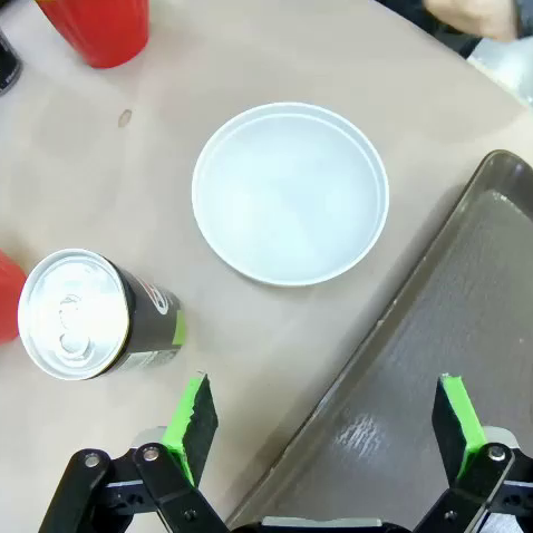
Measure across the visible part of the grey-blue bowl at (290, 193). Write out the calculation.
Real size ≈ 11.4 cm
Edges: (192, 194), (388, 194)
Apparent size = 388 − 192 = 196 px
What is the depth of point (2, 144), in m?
0.255
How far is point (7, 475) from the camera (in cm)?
21.2
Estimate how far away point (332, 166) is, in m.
0.276
